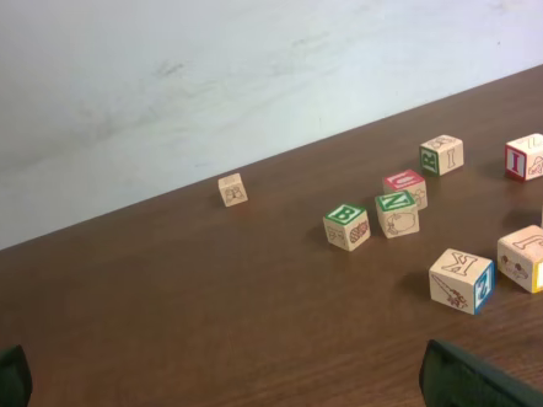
In image terms, is the blue-edged block left of the end effector?
A) Yes
B) No
B
Looking down the gripper's axis, how far ahead of the tips is the blue-edged block?
A) 105 mm
B) 152 mm
B
